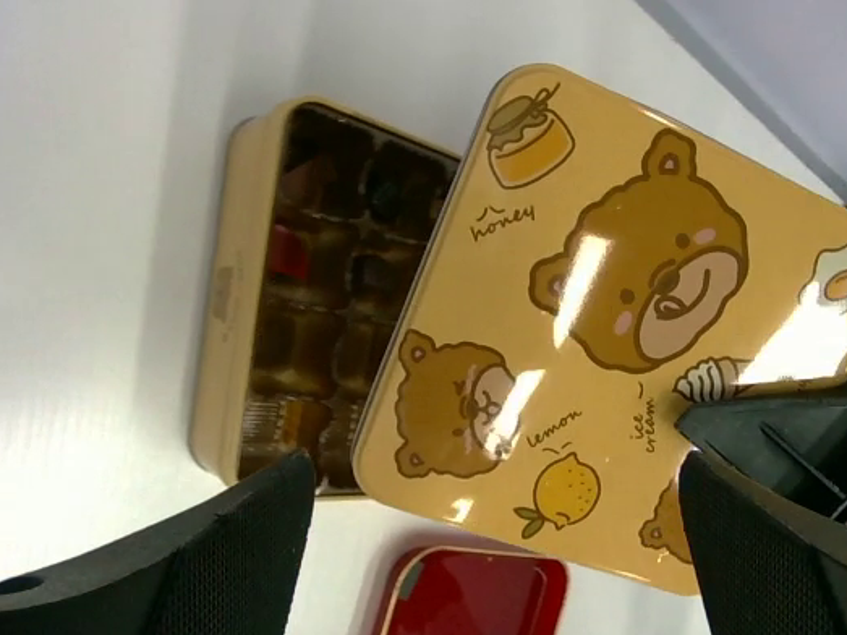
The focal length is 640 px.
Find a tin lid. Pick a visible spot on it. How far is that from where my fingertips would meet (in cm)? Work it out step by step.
Where the fingertips would meet: at (495, 470), depth ≈ 14.9 cm
Tin lid: at (622, 271), depth ≈ 24.4 cm
Ahead = object depth - fingertip depth = 24.4 - 14.9 = 9.5 cm
Right of the fingertips ≈ 4.6 cm
Down from the fingertips ≈ -6.5 cm
Distance = √(ahead² + right² + down²) = √(9.5² + 4.6² + (-6.5)²) = 12.4 cm
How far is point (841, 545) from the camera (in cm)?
9.0
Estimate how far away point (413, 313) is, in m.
0.243
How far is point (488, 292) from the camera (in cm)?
24.2
